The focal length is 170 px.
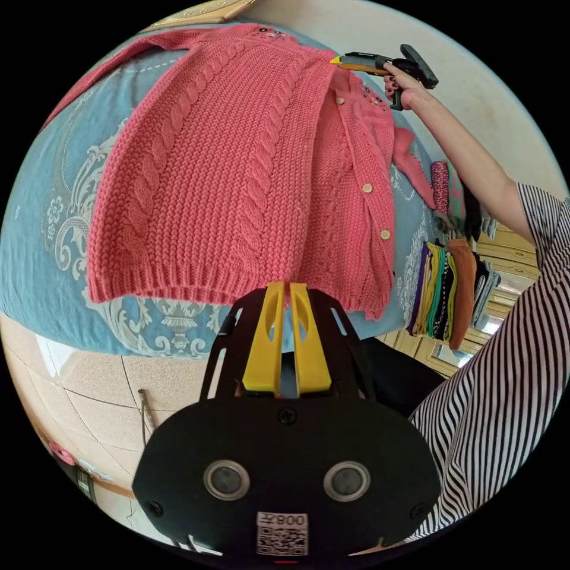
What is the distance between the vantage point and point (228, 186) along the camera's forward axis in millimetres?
162

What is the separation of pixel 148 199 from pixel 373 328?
1.602 ft

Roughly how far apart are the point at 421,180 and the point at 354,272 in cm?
52.5

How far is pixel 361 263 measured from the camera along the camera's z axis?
0.27 metres

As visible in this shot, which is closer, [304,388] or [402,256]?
[304,388]

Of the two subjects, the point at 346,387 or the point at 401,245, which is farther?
the point at 401,245

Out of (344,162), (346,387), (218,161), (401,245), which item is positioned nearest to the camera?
(346,387)

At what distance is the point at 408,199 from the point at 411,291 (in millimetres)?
306

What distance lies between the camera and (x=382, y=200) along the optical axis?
0.26 m

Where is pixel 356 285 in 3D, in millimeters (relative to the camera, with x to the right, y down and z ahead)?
(124, -9, 287)

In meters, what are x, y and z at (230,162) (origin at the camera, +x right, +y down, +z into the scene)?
(-0.068, -0.151, 0.156)

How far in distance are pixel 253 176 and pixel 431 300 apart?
0.67 metres

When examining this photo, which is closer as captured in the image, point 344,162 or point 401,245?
point 344,162

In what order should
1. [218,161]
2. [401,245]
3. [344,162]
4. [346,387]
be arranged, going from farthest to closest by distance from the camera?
[401,245] → [344,162] → [218,161] → [346,387]

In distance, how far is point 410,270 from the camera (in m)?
0.45

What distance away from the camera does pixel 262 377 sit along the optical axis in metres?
0.07

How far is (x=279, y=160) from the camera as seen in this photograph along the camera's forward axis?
175 millimetres

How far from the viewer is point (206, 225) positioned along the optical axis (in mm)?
159

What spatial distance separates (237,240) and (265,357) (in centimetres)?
14.7

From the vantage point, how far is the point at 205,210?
0.15 m

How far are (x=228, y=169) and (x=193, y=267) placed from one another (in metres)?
0.12

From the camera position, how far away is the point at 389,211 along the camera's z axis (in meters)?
0.27

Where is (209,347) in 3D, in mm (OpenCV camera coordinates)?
(-100, 72, 193)
